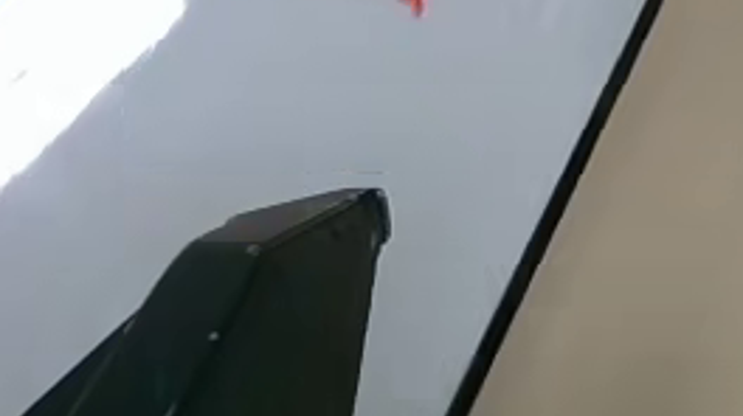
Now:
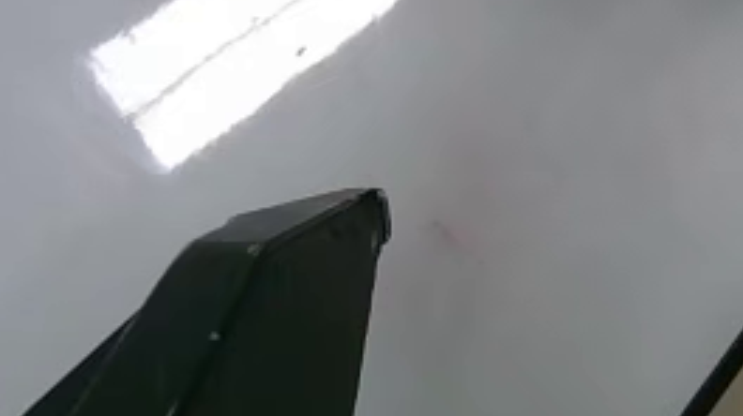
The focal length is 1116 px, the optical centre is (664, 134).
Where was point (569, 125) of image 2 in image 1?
hidden
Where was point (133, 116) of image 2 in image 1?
out of view
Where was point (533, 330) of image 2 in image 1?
out of view
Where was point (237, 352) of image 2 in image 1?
on the gripper
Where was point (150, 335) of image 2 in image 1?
on the gripper
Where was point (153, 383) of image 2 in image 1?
on the gripper
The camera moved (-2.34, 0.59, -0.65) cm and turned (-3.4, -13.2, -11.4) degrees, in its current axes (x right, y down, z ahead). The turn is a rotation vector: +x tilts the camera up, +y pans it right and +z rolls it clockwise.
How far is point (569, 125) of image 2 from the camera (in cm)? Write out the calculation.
Same point in image 1: hidden, so can't triangulate
Depth ≈ 20.4 cm
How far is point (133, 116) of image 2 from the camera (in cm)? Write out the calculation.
Same point in image 1: out of view, so can't triangulate
Depth ≈ 16.7 cm
